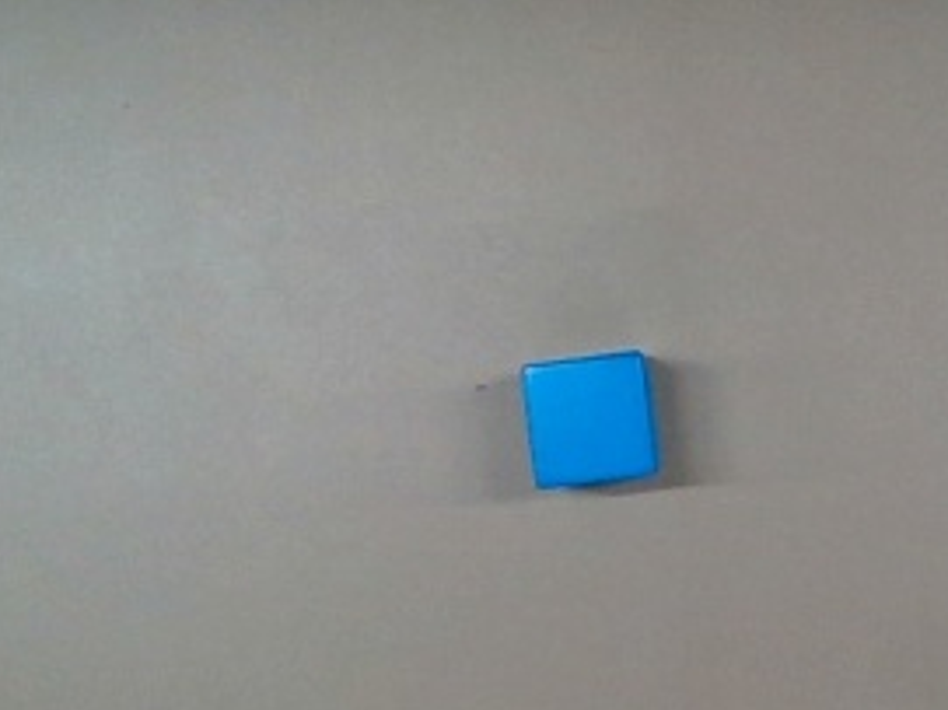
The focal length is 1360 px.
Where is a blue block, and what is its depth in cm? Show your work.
Pixel: (592, 431)
Edge pixels: (582, 357), (598, 485)
Size in pixels = √((598 - 582)² + (485 - 357)²) = 129 px
Actual size ≈ 5.1 cm
Distance from the camera = focal length × actual size / size in pixels = 1360 × 5.1 / 129 = 53.8 cm
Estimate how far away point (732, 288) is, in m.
0.58
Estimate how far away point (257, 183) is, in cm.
59.2
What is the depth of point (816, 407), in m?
0.58
